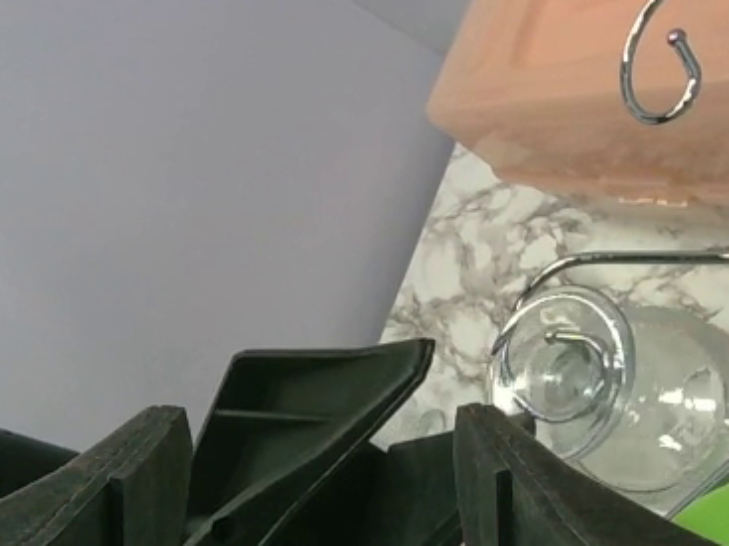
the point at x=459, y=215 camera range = 101 cm
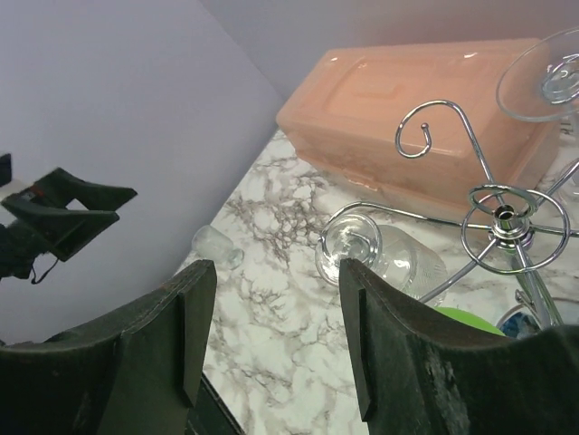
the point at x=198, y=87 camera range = 97 cm
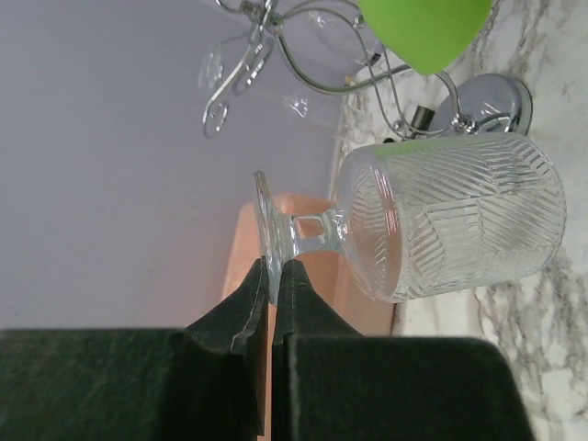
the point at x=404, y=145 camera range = 14 cm
